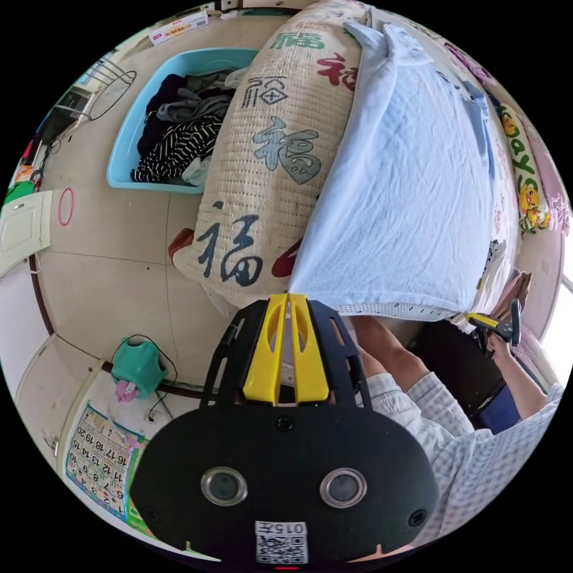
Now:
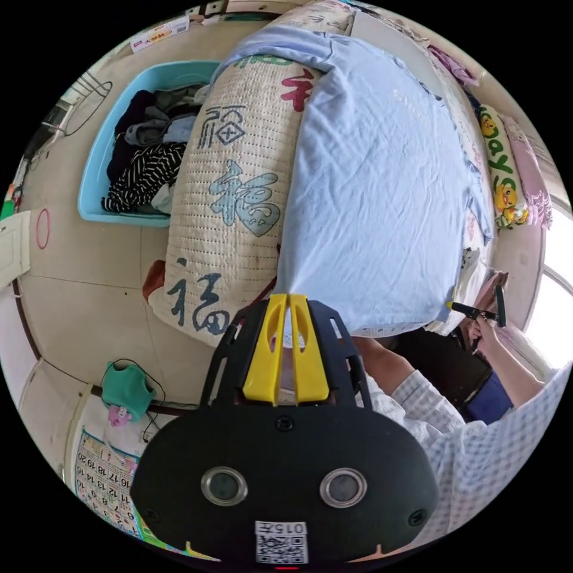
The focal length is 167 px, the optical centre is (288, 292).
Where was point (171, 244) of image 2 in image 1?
[207, 192]
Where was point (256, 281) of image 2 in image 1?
[294, 227]
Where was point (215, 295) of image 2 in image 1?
[249, 238]
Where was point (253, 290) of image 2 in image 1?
[290, 237]
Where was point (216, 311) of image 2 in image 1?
[248, 256]
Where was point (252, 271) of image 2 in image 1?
[291, 217]
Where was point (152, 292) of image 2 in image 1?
[179, 250]
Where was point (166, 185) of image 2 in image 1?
[198, 159]
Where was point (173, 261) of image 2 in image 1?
[209, 206]
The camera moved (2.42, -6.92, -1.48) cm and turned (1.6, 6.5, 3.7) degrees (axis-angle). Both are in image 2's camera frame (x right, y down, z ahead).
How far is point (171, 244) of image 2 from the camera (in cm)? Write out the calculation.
Match in image 1: (207, 192)
Lens distortion: too large to triangulate
Depth ≈ 22.5 cm
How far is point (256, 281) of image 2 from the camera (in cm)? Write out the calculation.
Match in image 1: (294, 227)
Lens distortion: small
Corrected for the turn = (294, 227) rotated by (-1.6, -6.5, -3.7) degrees = (271, 232)
Parallax in y = 232 − 281 = -49 px
Pixels from centre = 232 − 292 = -60 px
Depth = (focal length × move down − pixels from centre × move ahead) ÷ parallax = (167 × (-6.92) − (-60) × (-1.48)) ÷ (-49) = (-1155.64 − 88.8) ÷ (-49) = -1244.44 ÷ (-49) = 25.4 cm
